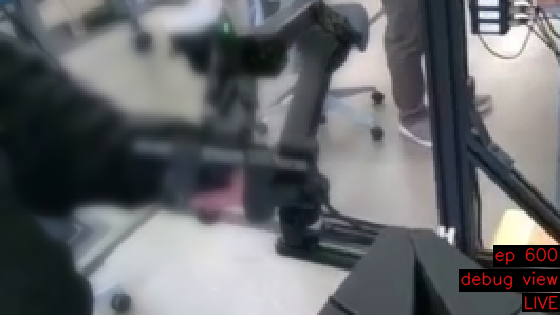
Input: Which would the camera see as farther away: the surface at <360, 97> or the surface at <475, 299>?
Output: the surface at <360, 97>
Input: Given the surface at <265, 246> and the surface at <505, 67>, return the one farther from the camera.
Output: the surface at <505, 67>
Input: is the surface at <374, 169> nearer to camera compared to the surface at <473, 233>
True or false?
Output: false
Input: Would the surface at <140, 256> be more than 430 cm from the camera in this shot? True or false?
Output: false
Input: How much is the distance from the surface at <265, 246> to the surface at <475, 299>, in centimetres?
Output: roughly 220 cm
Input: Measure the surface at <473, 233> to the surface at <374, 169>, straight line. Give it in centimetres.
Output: roughly 188 cm
